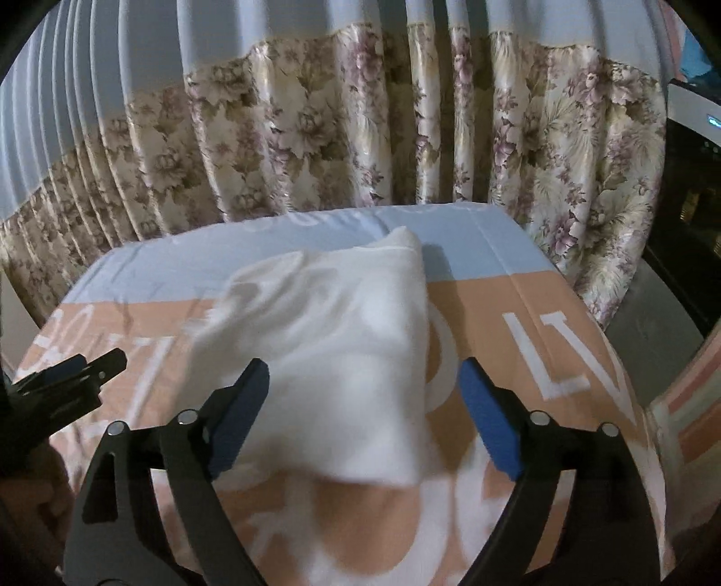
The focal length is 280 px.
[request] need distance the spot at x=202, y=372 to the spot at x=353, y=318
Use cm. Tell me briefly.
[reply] That's roughly 13.2 cm.
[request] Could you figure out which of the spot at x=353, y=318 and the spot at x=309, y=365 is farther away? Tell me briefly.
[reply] The spot at x=353, y=318.
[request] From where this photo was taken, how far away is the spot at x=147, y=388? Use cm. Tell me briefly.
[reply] Around 23.2 cm.
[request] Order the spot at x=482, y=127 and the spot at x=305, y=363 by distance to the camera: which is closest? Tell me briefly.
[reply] Should be the spot at x=305, y=363.
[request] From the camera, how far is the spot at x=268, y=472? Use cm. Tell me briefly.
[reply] 17.1 cm or so.
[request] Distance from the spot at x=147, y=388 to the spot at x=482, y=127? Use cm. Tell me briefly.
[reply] They're about 78.6 cm apart.
